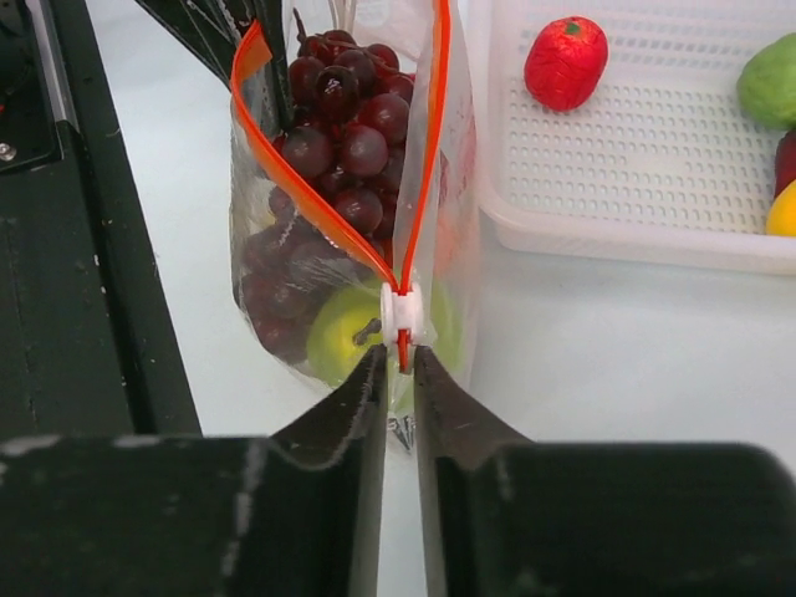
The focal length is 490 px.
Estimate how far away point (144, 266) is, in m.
0.386
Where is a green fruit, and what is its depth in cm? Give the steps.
Pixel: (766, 81)
Edges: (766, 47), (766, 127)
Size in the image = 127 − 47 = 80 px
Physical size ≈ 6.3 cm
Depth = focal length × physical size ÷ size in the image = 490 × 6.3 ÷ 80 = 38.6 cm
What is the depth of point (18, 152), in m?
0.410
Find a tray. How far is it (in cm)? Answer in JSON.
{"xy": [656, 173], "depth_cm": 41.2}
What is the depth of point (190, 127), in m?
0.429
